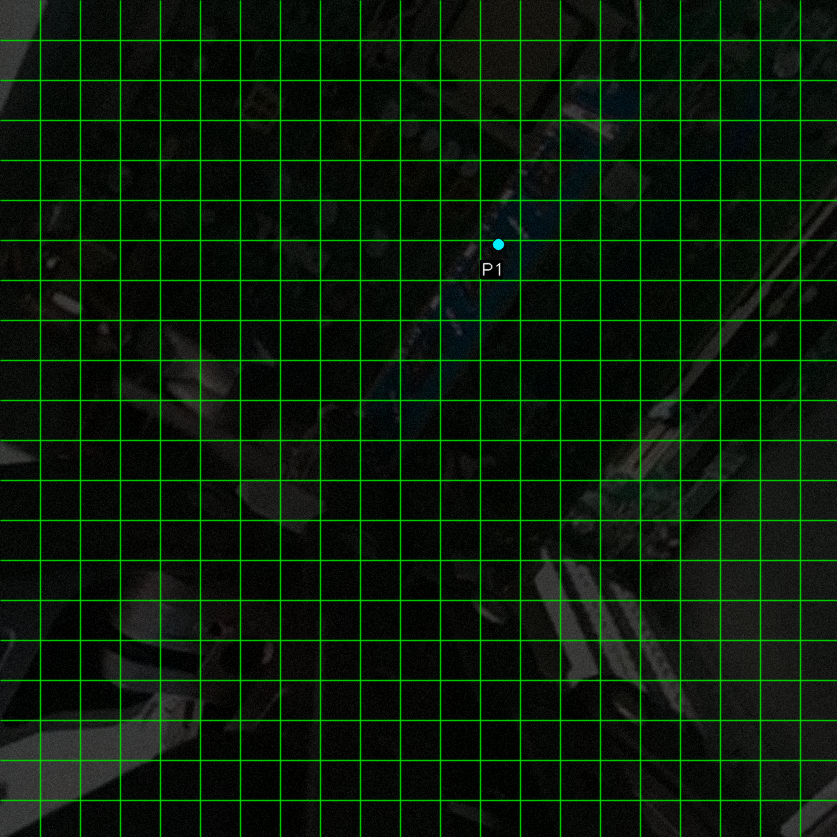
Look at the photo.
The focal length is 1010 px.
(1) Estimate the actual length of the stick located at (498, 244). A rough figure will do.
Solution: approx. 6 centimeters
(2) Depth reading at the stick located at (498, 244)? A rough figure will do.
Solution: approx. 16 centimeters
